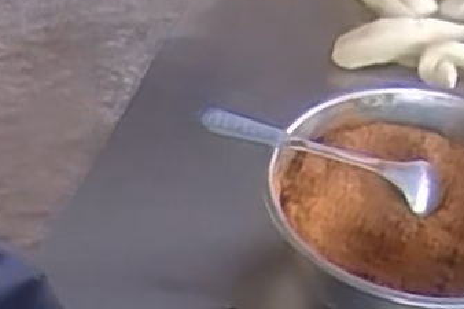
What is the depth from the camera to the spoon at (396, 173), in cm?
56.6
